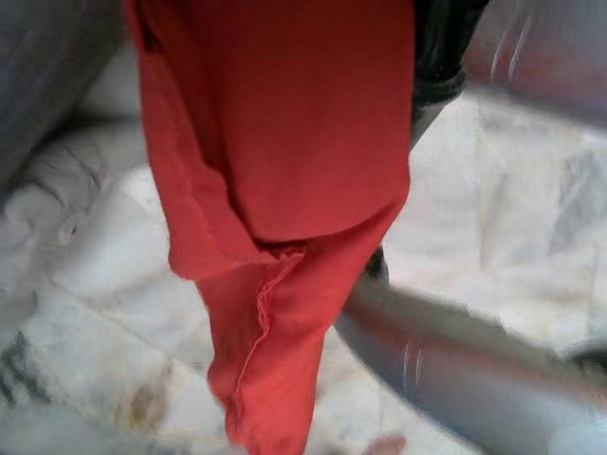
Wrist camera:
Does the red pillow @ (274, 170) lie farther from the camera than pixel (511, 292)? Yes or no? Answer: No.
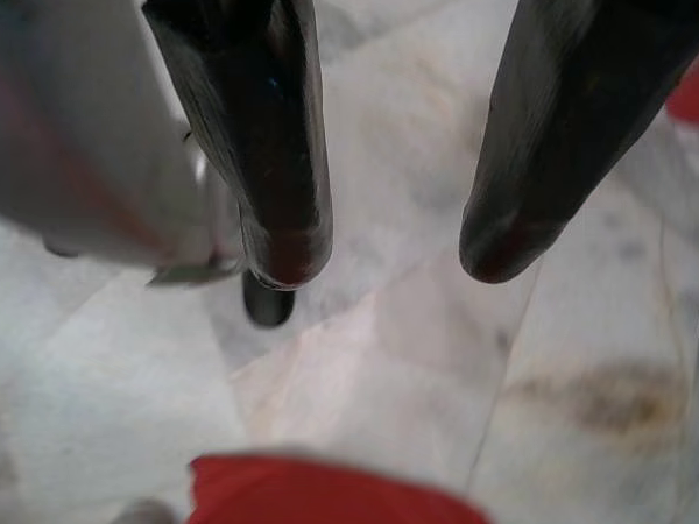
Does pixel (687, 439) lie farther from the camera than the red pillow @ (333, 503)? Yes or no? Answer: Yes.
